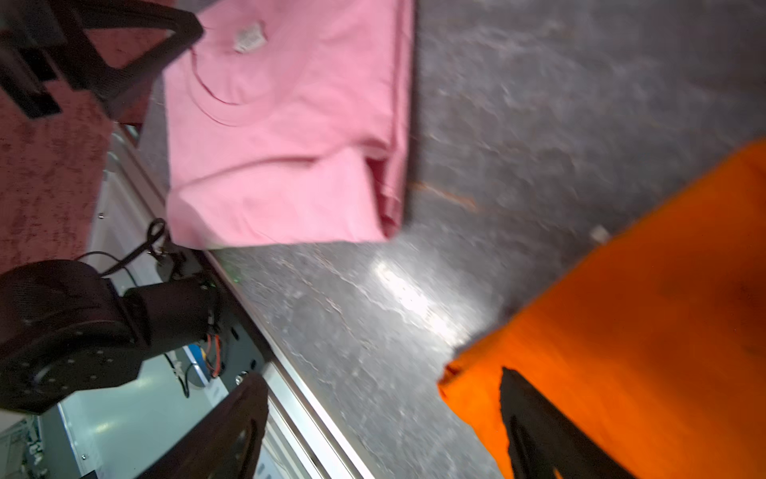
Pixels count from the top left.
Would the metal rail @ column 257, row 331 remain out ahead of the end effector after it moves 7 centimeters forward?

yep

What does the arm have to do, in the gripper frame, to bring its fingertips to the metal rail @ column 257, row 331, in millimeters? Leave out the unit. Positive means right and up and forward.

[-117, -103, 128]

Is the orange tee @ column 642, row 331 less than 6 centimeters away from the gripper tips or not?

nope

